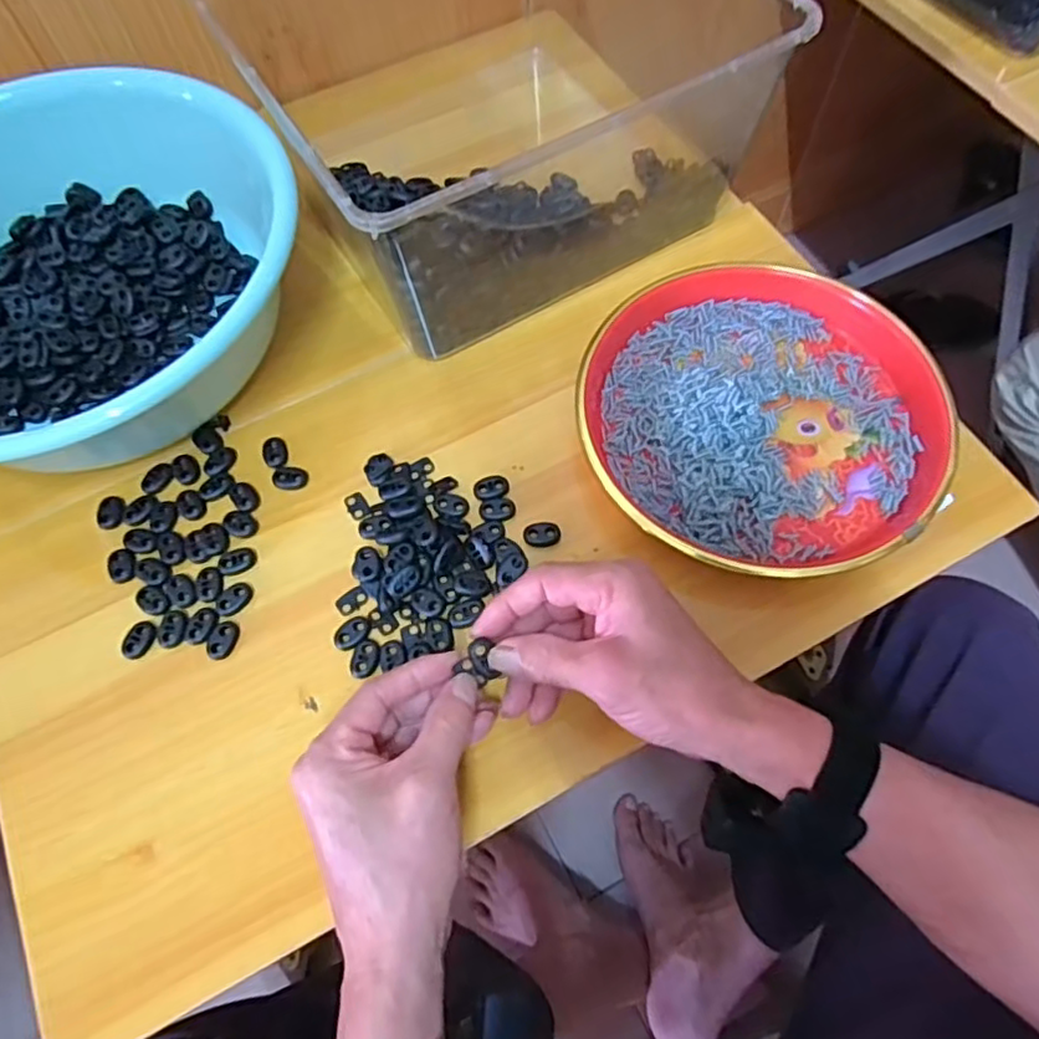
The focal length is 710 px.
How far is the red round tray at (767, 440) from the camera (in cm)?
45.3
